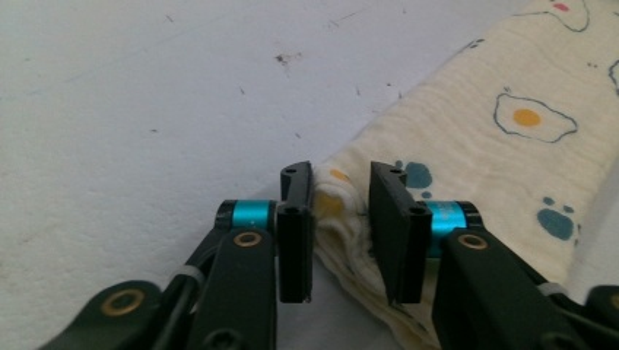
Point (x=377, y=325) — depth, in meters? Use a full sentence.
Relative to the camera, point (x=377, y=325) sits at a depth of 0.090 metres.
How far away from the viewer does point (x=89, y=31) sit, in meters? Use a full sentence.
The photo places point (x=89, y=31) at a depth of 0.141 metres.
Please report the distance between the lens and point (x=256, y=267). Use meters. Use a full sentence.
Point (x=256, y=267) appears at a camera distance of 0.061 metres.
From where this photo was taken, how far away is point (x=50, y=54), in meters? Use a full sentence.
Measured from the camera, point (x=50, y=54) is 0.131 metres away.
What distance separates point (x=97, y=18) from point (x=24, y=215), in meters? Tell me briefly.
Straight-line distance, point (x=97, y=18) to point (x=24, y=215): 0.097 metres.
